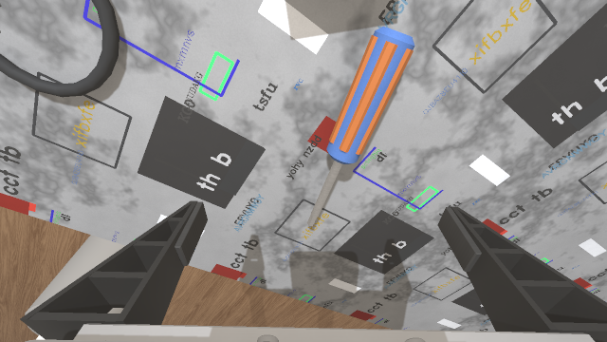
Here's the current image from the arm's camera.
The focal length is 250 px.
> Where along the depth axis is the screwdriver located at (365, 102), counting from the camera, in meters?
0.131 meters
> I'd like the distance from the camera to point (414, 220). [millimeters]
213 millimeters
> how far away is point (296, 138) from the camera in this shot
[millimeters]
165 millimeters
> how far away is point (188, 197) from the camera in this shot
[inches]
7.4 inches
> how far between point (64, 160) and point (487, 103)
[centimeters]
27.3 centimeters
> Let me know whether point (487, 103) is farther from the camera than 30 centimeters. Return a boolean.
False
